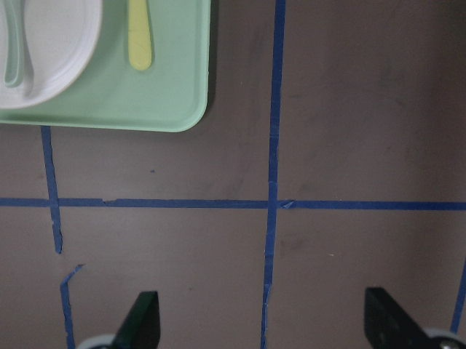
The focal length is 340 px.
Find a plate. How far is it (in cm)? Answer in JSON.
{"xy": [51, 43], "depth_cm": 33.1}
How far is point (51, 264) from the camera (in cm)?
39.5
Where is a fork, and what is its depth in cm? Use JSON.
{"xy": [137, 37], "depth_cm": 33.4}
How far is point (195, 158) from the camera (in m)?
0.37
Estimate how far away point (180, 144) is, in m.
0.36
